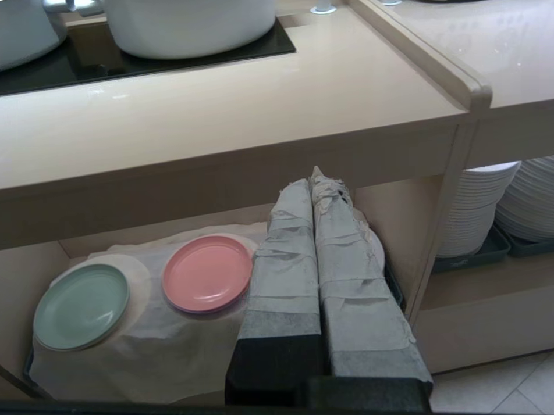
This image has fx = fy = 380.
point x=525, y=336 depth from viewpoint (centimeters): 98.2
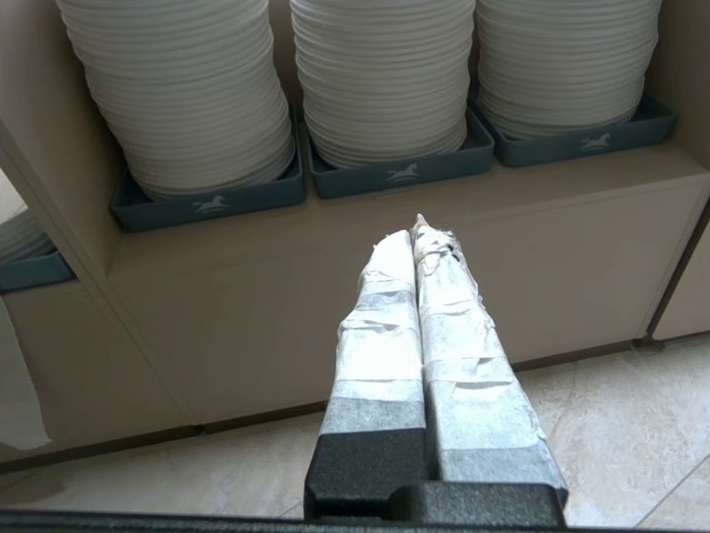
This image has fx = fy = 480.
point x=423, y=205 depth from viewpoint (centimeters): 63.1
